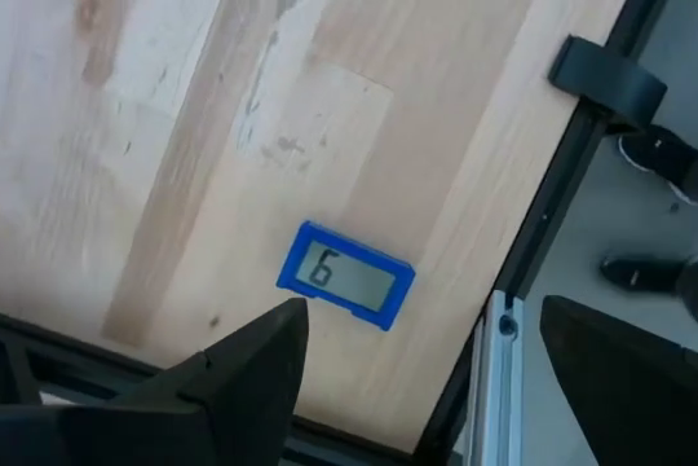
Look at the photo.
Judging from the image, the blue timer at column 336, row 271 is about 61 mm long.
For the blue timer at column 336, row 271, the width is 33 mm.
